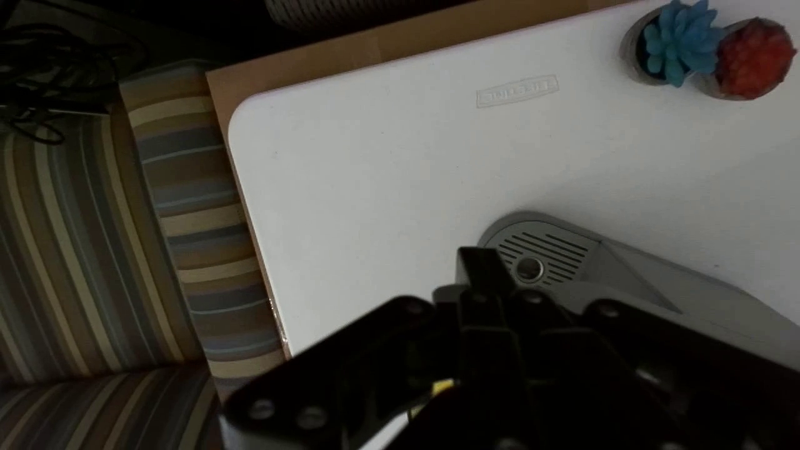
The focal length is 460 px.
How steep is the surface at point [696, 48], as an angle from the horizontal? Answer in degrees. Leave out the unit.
3
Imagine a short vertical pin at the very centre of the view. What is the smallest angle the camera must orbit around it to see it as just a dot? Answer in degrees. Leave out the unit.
17
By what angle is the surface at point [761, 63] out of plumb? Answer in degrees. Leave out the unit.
87
